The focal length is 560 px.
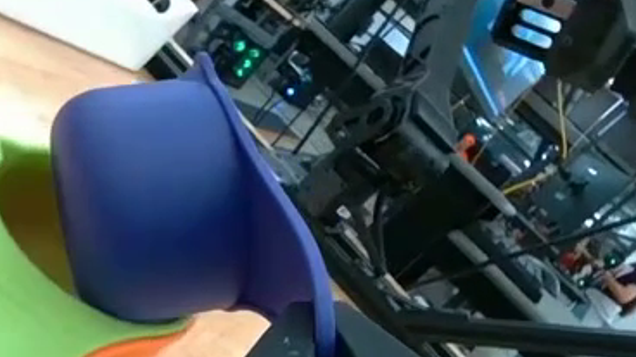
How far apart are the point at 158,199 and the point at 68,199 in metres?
0.023

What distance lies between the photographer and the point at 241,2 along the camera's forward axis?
4.901m

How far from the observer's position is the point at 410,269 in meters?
0.919

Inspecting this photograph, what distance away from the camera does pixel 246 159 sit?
0.131 meters

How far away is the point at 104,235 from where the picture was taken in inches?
4.92

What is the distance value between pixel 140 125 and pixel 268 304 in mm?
53

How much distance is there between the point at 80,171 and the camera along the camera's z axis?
4.99 inches

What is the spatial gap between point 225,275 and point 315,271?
0.130ft

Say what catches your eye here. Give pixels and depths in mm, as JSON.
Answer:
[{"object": "navy cup", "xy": [149, 200], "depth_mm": 126}]

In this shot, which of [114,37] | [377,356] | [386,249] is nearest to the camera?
[377,356]

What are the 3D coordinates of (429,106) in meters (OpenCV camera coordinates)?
(0.097, -0.063, 0.517)

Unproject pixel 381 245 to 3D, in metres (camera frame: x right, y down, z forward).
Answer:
(0.060, 0.066, 0.551)

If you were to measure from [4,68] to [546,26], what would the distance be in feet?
1.058

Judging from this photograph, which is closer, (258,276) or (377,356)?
(377,356)

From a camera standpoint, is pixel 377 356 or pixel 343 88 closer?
pixel 377 356

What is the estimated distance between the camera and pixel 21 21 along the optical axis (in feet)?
1.373

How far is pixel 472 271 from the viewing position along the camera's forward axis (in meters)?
0.841

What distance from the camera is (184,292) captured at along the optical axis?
0.134m
